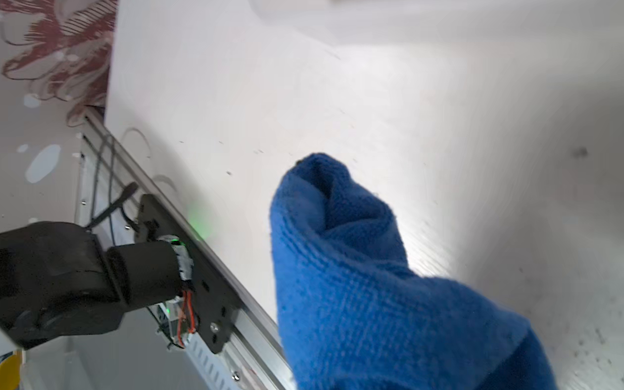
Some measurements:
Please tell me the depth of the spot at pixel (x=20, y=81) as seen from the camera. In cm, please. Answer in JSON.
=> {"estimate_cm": 51.4}
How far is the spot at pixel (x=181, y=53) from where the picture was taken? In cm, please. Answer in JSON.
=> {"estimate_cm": 39.1}
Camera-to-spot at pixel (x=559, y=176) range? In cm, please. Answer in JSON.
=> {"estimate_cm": 15.7}
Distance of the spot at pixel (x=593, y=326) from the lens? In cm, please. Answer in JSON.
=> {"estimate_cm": 14.6}
